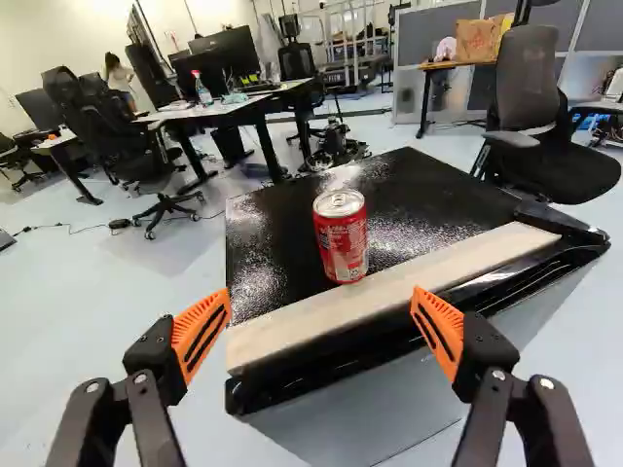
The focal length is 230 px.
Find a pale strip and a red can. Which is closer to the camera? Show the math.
Pale strip: pixel (297, 323), depth ≈ 25.3 cm
Red can: pixel (341, 219), depth ≈ 22.5 cm
Comparison: 22.5 < 25.3
Closer: red can
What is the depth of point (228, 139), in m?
3.002
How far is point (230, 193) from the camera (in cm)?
242.1
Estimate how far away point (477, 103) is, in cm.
280.1
